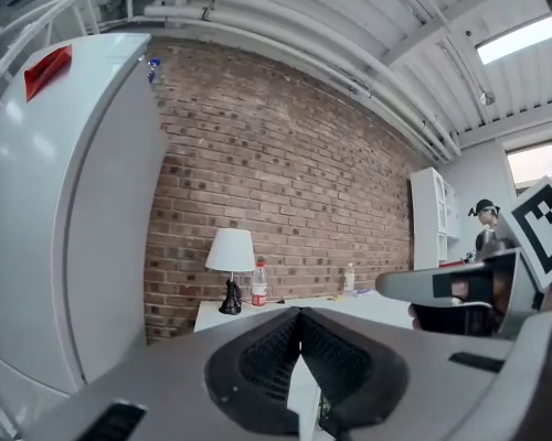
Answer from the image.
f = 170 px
<question>Would you say point 219,283 lies more than 1000 millimetres from where the camera is? Answer yes or no.</question>
<answer>No.</answer>
<question>Which sits closer to the camera, point 382,146 or point 310,359, in this frame?</question>
<answer>Point 310,359 is nearer.</answer>
<question>How far back from the lens is point 282,86? Give it in mm.</question>
<answer>1064 millimetres, roughly.</answer>
<question>Say whether point 256,217 is located less than 2100 millimetres from the camera that shot this. Answer yes or no.</question>
<answer>Yes.</answer>
<question>Is point 421,169 less than 1000 millimetres from the camera? Answer yes or no.</question>
<answer>No.</answer>
<question>Tell me how far it is between point 378,162 and point 421,169. Give it in mm.</question>
<answer>Close to 1047 millimetres.</answer>
<question>From where this photo was taken, how far away is point 378,162? Give it in mm.</question>
<answer>Maybe 1331 millimetres.</answer>
<question>how far point 310,359 from point 282,86
Give it in mm.</question>
<answer>About 1468 millimetres, straight-line.</answer>
